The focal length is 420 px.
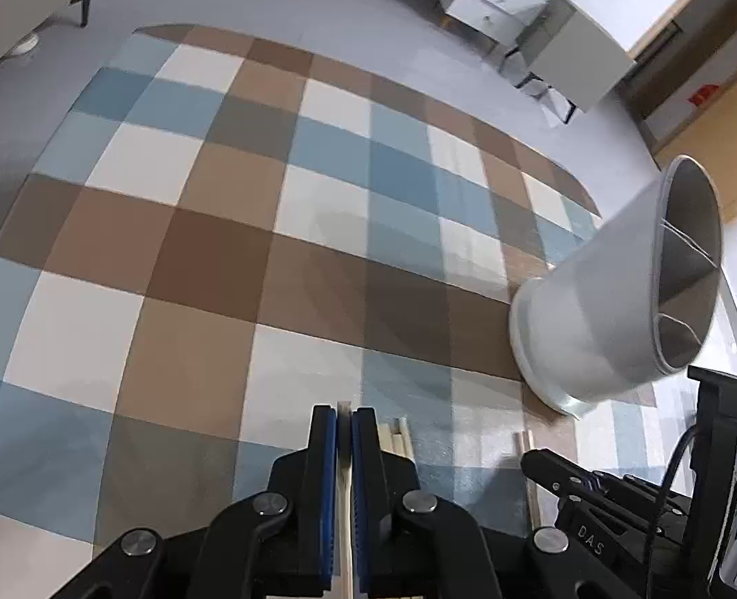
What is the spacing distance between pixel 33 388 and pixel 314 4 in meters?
1.517

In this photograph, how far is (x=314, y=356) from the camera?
226mm

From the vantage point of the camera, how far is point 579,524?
17.5cm

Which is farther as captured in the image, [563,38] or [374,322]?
[563,38]

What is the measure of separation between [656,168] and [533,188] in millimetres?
2811

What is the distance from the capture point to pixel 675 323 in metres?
0.222

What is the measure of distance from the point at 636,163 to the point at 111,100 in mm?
2681

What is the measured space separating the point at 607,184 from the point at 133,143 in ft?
6.001

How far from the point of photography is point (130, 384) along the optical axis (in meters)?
0.175

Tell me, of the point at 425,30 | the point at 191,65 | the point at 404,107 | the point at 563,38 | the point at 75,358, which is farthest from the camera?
the point at 425,30

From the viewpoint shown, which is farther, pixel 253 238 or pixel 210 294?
pixel 253 238

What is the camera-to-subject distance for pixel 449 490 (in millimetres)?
223

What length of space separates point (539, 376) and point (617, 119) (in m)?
3.039

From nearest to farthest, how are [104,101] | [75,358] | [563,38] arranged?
[75,358] → [104,101] → [563,38]

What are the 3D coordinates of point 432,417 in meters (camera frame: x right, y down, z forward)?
(0.039, 0.070, 0.242)

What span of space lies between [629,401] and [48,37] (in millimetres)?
1310

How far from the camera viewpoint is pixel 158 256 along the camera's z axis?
211mm

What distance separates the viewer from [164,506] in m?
0.157

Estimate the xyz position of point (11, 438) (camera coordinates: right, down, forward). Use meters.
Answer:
(-0.163, 0.062, 0.134)

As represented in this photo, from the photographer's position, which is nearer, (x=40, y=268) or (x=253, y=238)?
(x=40, y=268)

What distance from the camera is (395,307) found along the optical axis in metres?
0.266

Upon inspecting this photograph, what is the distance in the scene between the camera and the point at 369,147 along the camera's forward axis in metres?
0.333

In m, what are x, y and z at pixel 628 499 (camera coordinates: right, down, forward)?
(0.166, 0.122, 0.206)
